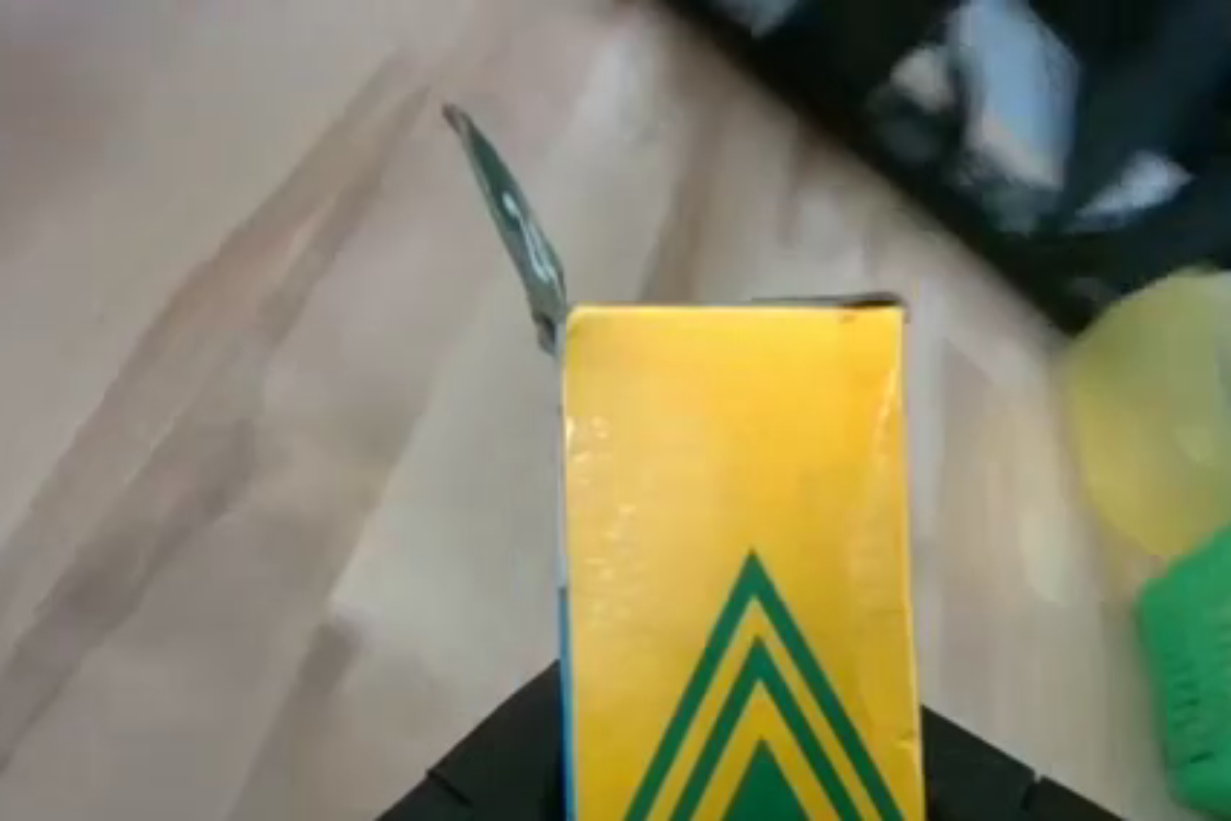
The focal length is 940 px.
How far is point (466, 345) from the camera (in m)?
0.246
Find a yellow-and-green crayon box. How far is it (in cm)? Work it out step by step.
Pixel: (738, 611)
Edge pixels: (563, 591), (906, 544)
Size in pixels = √((906 − 563)² + (591 − 544)²) = 346 px
True size ≈ 2.5 cm
Depth = focal length × true size / size in pixels = 940 × 2.5 / 346 = 6.8 cm
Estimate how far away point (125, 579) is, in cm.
17.1
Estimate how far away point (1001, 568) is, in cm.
34.0
